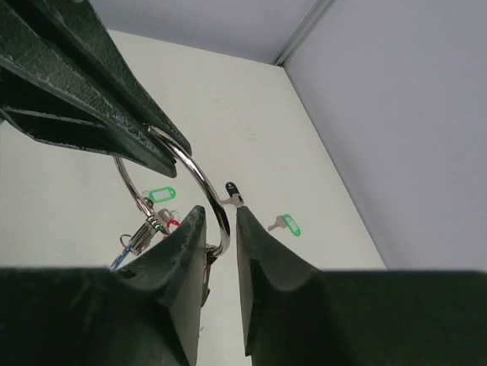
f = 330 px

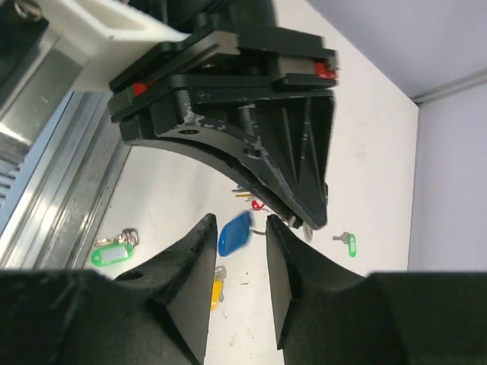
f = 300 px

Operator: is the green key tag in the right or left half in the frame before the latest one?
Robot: left
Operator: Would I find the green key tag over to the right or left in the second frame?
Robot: left
